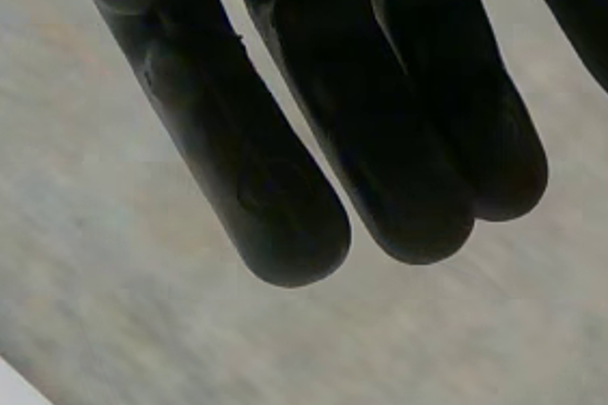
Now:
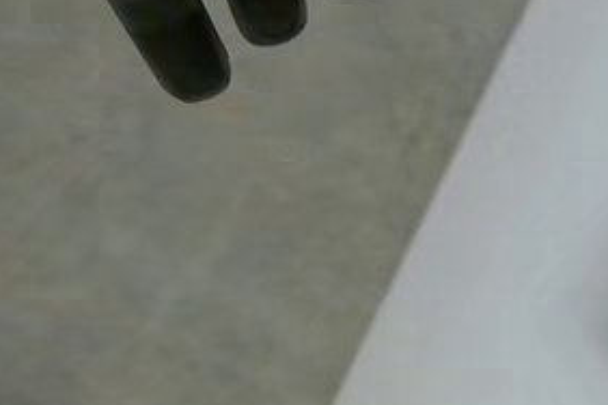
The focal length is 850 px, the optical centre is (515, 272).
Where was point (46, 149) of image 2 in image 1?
out of view
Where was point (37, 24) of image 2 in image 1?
[360, 337]
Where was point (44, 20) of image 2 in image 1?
[365, 334]
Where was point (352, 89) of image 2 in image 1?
out of view
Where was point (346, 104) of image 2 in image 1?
out of view
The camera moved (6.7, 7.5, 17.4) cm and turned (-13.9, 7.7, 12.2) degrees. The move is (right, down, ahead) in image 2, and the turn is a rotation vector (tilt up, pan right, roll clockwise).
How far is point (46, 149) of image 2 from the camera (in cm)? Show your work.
Same point in image 1: out of view, so can't triangulate
Estimated depth ≈ 54.6 cm
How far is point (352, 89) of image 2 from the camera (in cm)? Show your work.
Same point in image 1: out of view, so can't triangulate
Estimated depth ≈ 59.3 cm
